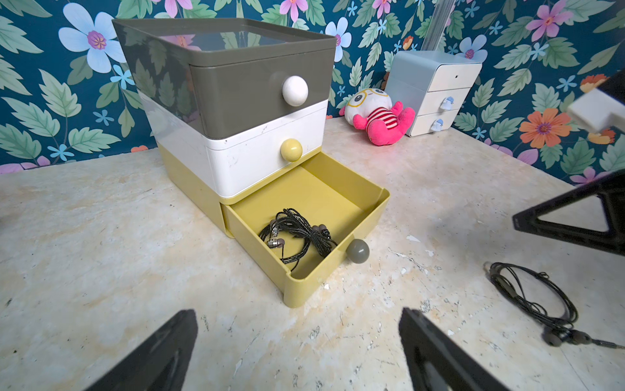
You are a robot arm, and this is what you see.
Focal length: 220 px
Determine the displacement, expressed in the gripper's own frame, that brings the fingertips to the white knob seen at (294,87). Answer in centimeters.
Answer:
The gripper should go 1 cm to the left, 8 cm up and 19 cm forward.
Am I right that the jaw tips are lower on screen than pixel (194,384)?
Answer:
No.
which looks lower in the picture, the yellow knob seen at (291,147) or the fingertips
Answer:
The fingertips are lower in the picture.
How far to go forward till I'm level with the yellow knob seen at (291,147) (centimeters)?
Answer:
About 21 cm.
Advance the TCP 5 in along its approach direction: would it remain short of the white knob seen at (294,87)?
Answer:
yes
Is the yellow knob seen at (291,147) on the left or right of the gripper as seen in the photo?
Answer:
I'm going with left.
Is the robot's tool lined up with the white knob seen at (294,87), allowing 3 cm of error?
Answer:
no
